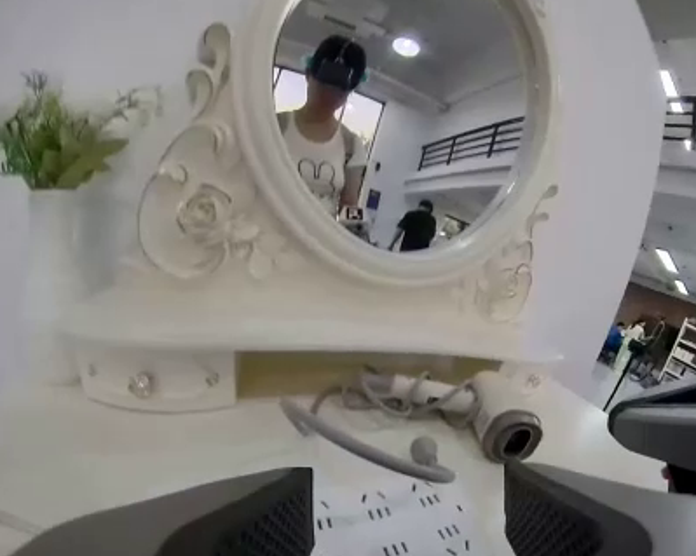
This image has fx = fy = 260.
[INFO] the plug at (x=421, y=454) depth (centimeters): 22.7
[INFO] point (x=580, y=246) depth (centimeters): 51.6
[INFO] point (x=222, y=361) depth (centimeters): 25.3
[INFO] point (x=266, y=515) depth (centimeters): 5.3
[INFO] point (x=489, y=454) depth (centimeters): 22.4
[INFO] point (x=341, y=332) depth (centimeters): 29.4
